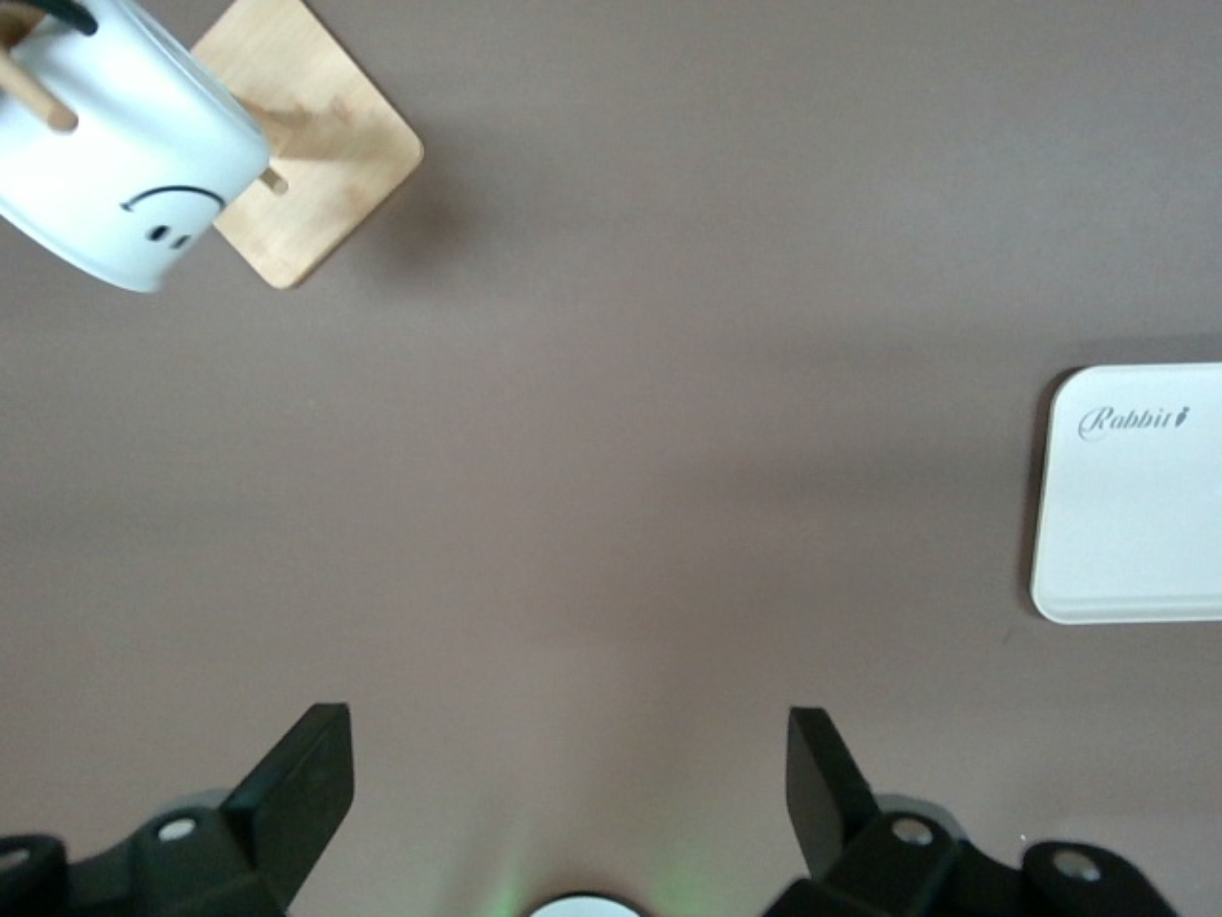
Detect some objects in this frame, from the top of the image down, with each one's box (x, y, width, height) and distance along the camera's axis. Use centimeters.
1. white mug: [0, 0, 269, 292]; 28.3 cm
2. white plastic box: [1031, 363, 191, 260]; 61.7 cm

